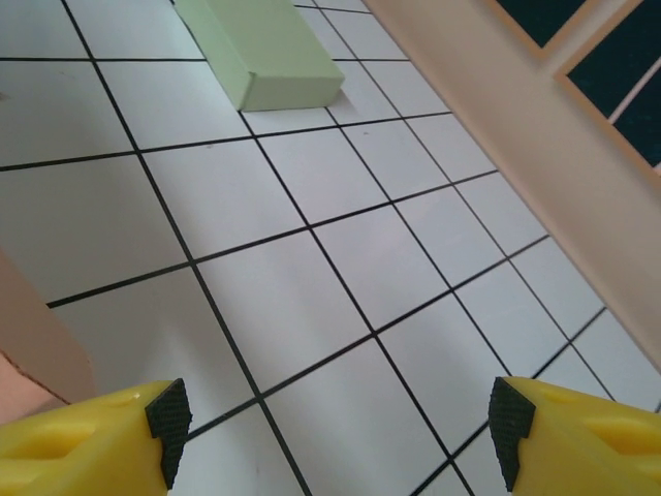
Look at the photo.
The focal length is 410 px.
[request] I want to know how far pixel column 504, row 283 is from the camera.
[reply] 0.401m
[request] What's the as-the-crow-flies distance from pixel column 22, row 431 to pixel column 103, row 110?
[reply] 0.303m
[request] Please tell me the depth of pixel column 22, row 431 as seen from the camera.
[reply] 0.068m
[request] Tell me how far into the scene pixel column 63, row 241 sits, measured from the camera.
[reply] 0.247m
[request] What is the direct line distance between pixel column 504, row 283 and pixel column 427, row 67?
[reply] 0.343m
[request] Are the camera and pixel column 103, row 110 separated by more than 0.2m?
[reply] yep
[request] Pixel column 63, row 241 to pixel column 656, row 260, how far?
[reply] 0.552m
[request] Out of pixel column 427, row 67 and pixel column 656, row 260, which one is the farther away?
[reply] pixel column 427, row 67
